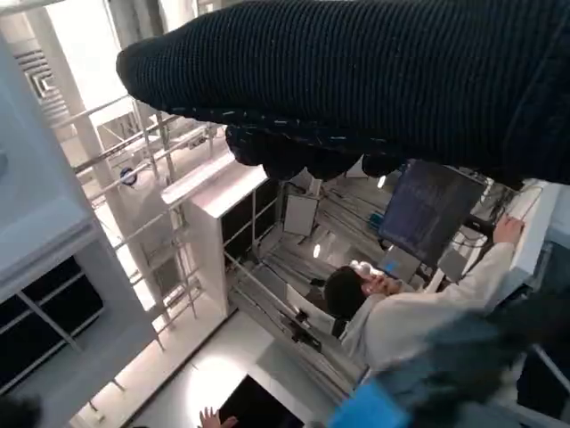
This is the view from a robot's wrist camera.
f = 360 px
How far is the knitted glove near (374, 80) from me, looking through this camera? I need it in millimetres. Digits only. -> 63
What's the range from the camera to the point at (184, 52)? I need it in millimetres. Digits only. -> 76
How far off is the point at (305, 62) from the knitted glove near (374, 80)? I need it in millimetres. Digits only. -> 13
